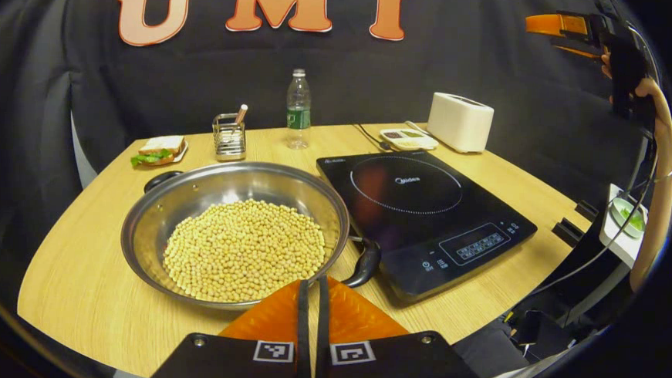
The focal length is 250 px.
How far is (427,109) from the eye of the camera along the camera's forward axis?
1.006 metres

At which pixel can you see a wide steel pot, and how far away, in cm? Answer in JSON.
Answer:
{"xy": [232, 181], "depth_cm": 35.8}

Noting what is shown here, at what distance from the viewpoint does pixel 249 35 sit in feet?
2.048

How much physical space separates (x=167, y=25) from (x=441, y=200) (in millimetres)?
957

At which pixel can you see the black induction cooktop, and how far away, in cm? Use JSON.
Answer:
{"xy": [425, 203], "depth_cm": 36.8}

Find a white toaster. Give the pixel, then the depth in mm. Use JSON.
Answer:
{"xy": [460, 122], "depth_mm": 628}

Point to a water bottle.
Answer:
(298, 108)

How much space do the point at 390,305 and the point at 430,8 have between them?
1.120 m

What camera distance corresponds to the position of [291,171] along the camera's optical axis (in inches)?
14.24

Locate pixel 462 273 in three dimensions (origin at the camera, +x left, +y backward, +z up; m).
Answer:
(-0.146, -0.242, -0.113)

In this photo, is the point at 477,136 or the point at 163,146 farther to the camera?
the point at 477,136

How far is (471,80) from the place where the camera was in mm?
937

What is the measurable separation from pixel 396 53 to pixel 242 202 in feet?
2.805

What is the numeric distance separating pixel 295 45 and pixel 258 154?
18.27 inches

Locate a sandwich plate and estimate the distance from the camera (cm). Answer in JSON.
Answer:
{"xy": [158, 150], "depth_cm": 47.9}

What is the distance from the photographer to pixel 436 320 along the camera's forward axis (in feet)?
0.722

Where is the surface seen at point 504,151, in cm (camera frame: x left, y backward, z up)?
(-81.7, -97.7, 17.0)

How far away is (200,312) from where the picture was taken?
0.676ft

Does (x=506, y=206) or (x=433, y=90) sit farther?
(x=433, y=90)

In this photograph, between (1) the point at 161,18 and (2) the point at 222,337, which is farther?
(1) the point at 161,18

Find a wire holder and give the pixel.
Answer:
(230, 136)

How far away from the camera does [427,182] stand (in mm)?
426

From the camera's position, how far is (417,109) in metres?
0.993
